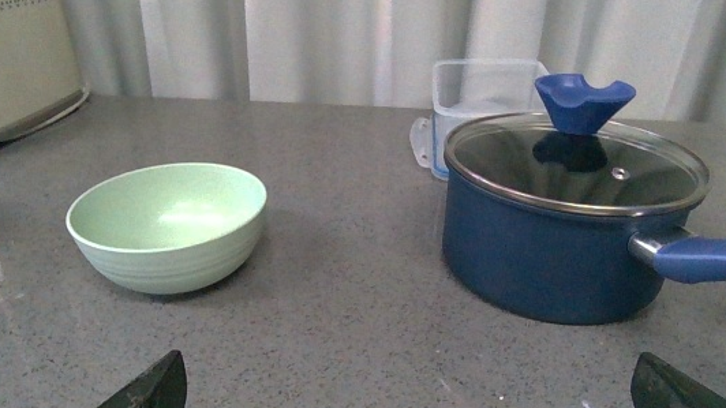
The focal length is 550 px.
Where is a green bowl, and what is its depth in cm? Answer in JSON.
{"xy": [167, 229], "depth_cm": 43.9}
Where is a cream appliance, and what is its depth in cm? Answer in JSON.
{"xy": [0, 77], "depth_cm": 62.3}
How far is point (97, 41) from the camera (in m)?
0.778
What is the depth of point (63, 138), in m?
0.668
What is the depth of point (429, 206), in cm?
50.7
